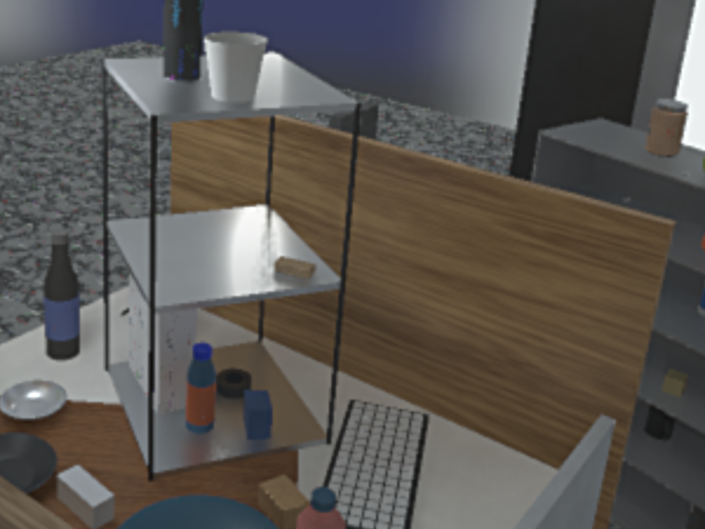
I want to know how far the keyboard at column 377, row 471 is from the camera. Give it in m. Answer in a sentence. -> Its depth is about 1.36 m.
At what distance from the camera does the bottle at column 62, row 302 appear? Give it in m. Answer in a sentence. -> It's about 1.51 m away.
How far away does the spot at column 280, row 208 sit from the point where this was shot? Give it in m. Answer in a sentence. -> The depth is 1.71 m.
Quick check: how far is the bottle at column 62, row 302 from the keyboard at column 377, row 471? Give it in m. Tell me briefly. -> Approximately 0.59 m.
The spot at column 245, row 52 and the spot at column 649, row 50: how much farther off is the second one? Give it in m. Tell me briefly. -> About 1.62 m further away.
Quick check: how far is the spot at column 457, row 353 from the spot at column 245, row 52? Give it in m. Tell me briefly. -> Estimated: 0.70 m.
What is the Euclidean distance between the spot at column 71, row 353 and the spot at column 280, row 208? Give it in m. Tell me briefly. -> Just about 0.46 m.
